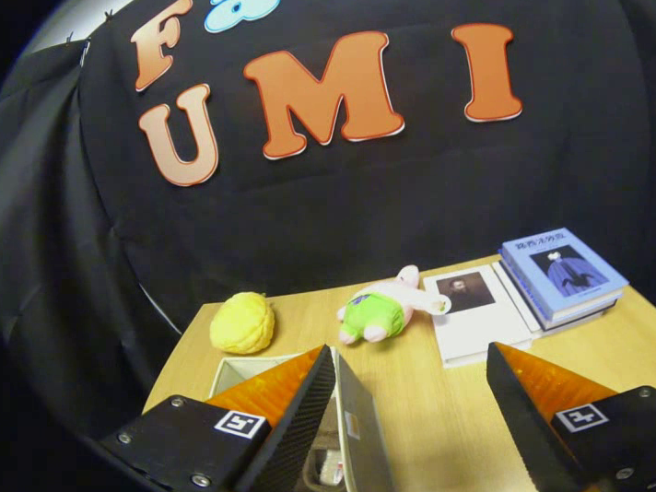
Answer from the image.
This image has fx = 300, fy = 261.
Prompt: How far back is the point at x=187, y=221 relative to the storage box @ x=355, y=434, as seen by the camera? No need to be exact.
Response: I'd say 0.62 m.

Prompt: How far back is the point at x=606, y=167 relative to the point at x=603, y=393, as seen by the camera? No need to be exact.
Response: I'd say 0.52 m.

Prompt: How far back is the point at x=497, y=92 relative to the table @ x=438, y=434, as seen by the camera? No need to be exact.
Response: I'd say 0.22 m.

